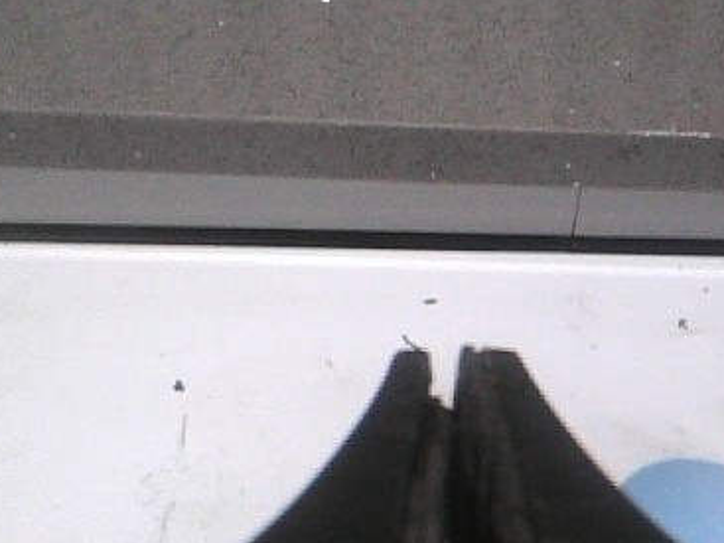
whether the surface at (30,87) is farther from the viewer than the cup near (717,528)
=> Yep
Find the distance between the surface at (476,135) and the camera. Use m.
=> About 0.535 m
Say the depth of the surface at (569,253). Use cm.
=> About 59.5 cm
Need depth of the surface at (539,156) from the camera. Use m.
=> About 0.543 m
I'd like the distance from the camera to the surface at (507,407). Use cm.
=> About 10.3 cm
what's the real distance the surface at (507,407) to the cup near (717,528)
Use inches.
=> About 12.1 in
